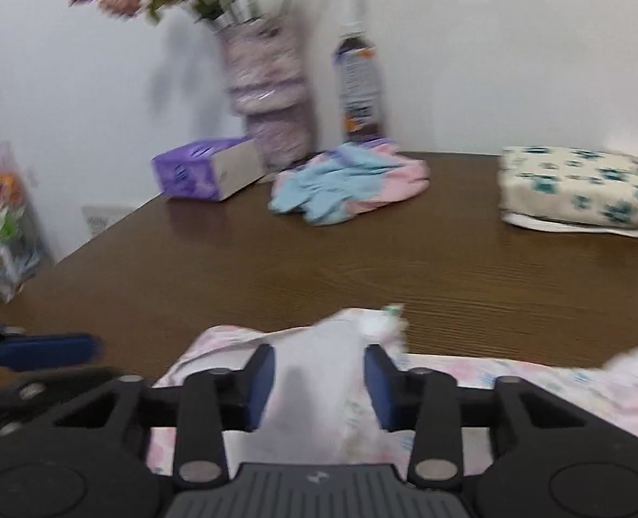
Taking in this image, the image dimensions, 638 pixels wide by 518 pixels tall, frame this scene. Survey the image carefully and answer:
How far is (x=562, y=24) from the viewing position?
42.6cm

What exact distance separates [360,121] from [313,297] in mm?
355

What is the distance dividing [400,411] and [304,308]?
0.755 feet

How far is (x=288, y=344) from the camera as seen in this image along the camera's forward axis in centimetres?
21.2

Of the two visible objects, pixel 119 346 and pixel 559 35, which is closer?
pixel 119 346

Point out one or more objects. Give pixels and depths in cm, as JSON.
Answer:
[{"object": "brown wooden worktop", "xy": [331, 269], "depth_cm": 35.7}, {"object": "purple tissue box", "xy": [207, 169], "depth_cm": 51.6}, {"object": "dark drink bottle", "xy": [359, 85], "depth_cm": 55.2}]

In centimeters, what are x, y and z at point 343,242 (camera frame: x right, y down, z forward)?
(2.4, -1.6, 39.6)

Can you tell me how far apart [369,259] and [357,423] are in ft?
0.649

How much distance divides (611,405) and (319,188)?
0.356 m

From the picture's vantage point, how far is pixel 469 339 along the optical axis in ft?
0.839

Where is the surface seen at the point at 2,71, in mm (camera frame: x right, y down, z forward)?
(-1277, -754, 1115)

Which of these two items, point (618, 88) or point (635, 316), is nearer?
point (635, 316)

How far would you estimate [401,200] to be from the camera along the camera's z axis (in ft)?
1.505

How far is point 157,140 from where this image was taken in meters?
0.899

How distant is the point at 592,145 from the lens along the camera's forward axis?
495 mm

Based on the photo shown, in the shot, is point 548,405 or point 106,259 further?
point 106,259

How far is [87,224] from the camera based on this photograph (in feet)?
4.176

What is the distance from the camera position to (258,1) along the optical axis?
1.995ft
